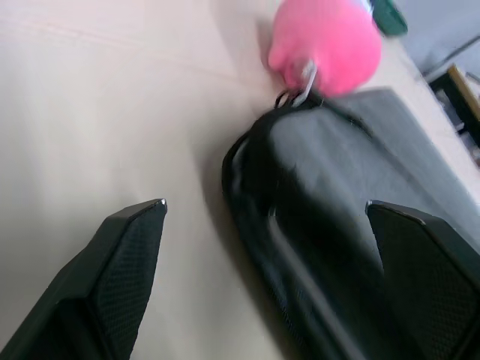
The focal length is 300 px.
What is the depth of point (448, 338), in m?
0.06
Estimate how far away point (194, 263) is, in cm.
11.6
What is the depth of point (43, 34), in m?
0.13
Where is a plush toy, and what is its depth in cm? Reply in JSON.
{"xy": [337, 52], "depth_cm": 21.6}
